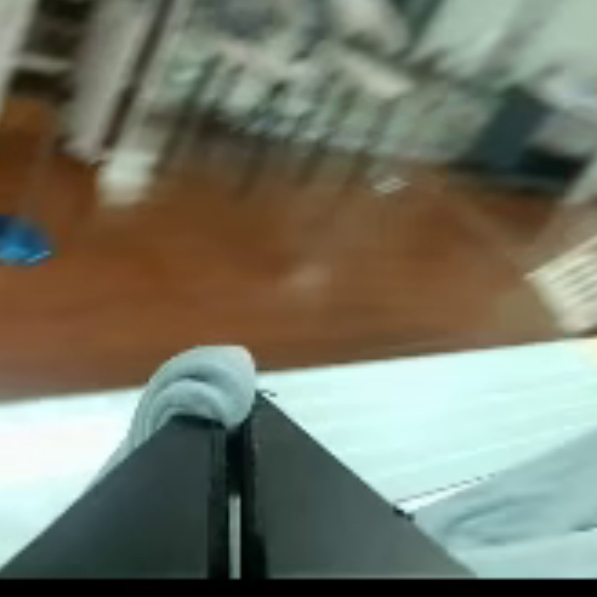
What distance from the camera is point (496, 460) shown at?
1.64 metres

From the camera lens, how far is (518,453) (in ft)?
5.61

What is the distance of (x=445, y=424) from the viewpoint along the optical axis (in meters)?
1.65

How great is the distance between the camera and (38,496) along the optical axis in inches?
38.48

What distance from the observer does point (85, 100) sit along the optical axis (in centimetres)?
189.3

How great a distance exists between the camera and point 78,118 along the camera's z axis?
1.92 meters

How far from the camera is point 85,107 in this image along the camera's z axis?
1.90 metres

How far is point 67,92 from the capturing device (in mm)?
1905

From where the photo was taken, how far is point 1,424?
103.9 cm
